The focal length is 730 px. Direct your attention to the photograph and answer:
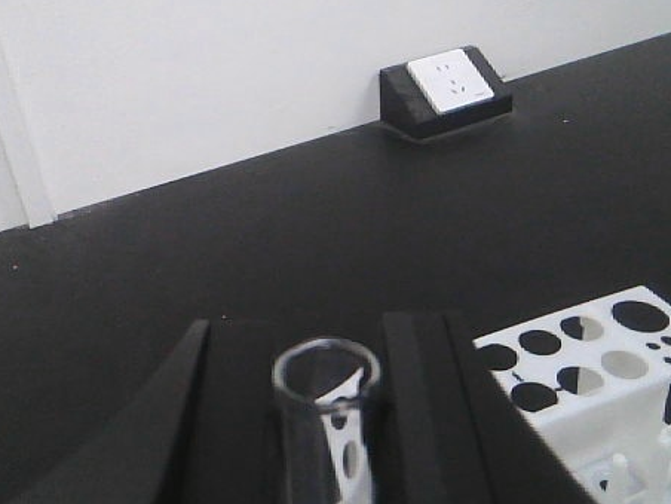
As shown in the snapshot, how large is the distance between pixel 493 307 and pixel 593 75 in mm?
560

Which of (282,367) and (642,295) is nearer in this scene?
(282,367)

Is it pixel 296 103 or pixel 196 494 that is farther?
pixel 296 103

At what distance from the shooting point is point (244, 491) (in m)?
0.09

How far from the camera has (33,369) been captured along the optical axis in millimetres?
588

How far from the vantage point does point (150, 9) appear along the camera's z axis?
2.459ft

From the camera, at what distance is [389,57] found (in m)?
0.92

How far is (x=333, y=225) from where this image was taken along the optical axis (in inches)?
29.05

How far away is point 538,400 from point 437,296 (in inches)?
9.59

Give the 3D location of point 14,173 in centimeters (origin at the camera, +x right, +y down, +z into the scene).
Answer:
(-33.4, -8.2, 75.6)

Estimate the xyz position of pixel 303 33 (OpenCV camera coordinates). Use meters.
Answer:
(-0.037, -0.258, 0.847)

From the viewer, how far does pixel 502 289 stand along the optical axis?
2.054 ft

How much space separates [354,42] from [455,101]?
145 mm

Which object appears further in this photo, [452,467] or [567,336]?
[567,336]

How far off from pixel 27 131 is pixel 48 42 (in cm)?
9.5

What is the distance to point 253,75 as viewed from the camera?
2.758 ft

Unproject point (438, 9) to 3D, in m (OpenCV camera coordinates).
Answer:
(0.133, -0.311, 0.920)

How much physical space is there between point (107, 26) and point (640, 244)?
1.839 ft

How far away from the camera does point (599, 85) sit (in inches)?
38.90

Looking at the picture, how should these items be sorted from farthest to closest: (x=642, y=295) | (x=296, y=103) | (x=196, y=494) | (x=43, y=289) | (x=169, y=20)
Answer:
1. (x=296, y=103)
2. (x=169, y=20)
3. (x=43, y=289)
4. (x=642, y=295)
5. (x=196, y=494)

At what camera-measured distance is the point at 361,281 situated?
651 millimetres

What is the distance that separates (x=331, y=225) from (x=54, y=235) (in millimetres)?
291

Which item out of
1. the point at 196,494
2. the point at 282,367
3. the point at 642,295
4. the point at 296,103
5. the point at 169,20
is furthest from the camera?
the point at 296,103
